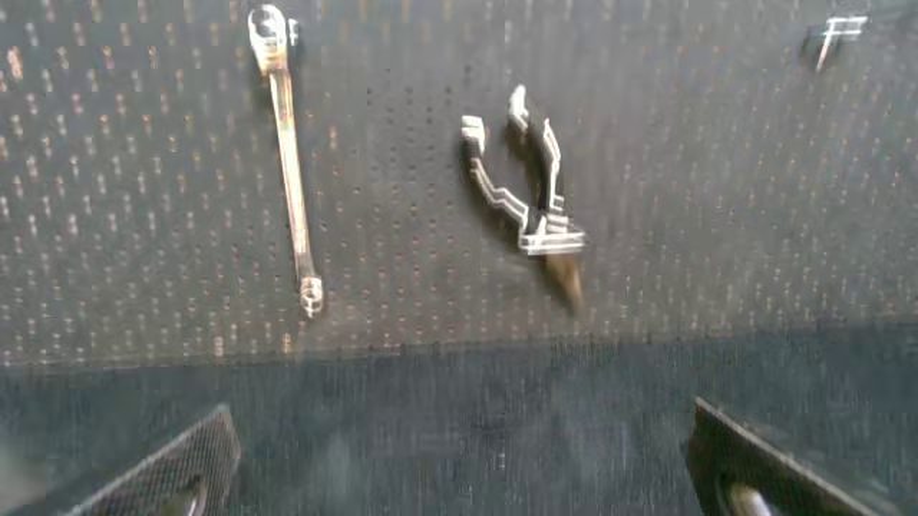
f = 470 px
How far laterally do the gripper fingers have to travel to be aligned with the pliers? -> right 6.0 cm
How far must the fingertips go to be at the silver wrench? -> 27.9 cm
distance left right from fingers to the pegboard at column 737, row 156? -> right 19.5 cm
Depth estimate for the pegboard, please. -> 34.0 cm
